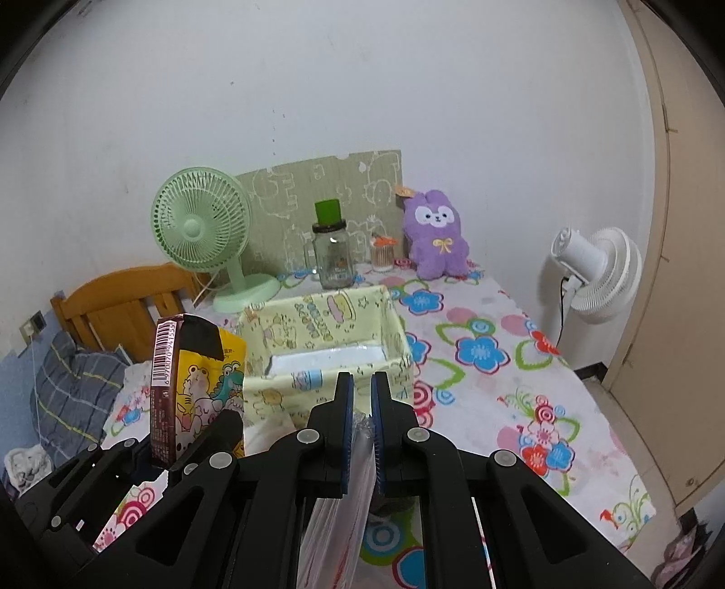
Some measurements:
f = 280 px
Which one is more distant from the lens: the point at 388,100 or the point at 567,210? The point at 567,210.
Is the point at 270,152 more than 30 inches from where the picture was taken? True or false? False.
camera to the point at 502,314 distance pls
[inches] 17.3 inches.
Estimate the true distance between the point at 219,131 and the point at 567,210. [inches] 39.5 inches.
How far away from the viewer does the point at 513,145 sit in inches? 22.2 inches.
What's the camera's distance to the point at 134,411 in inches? 12.6 inches.
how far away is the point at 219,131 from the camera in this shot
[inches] 20.5 inches.
